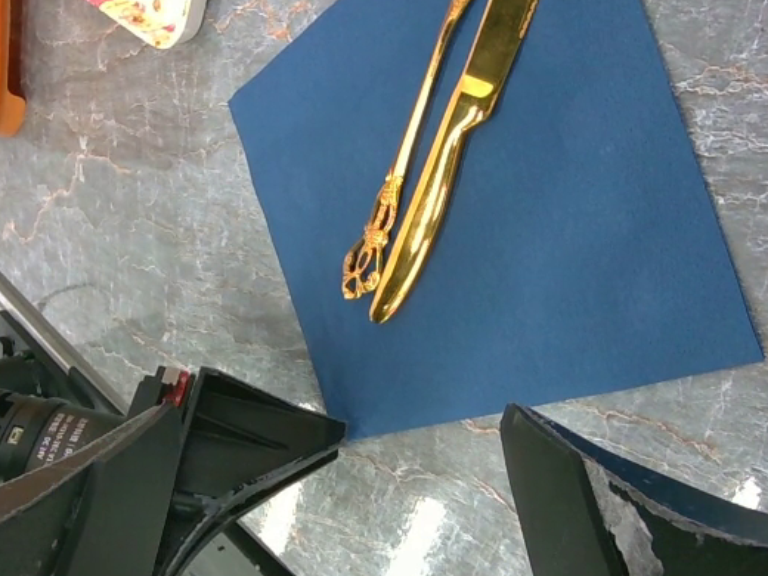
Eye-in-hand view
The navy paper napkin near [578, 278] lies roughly 0.121 metres from the fingertips.
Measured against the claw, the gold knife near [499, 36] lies right.
